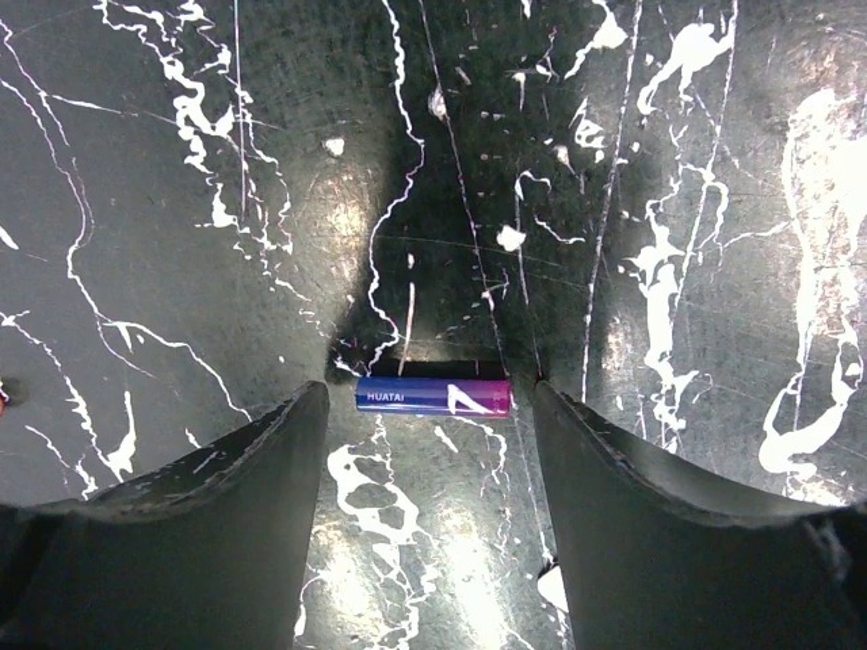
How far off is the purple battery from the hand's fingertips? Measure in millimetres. 12 millimeters
